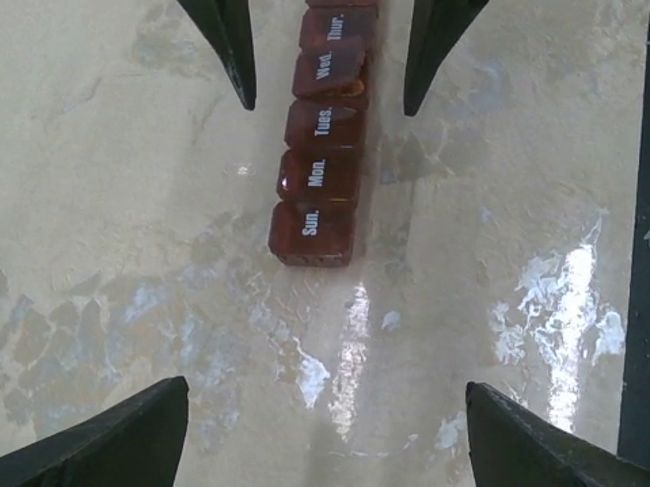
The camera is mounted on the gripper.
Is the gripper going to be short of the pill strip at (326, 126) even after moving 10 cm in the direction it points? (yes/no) yes
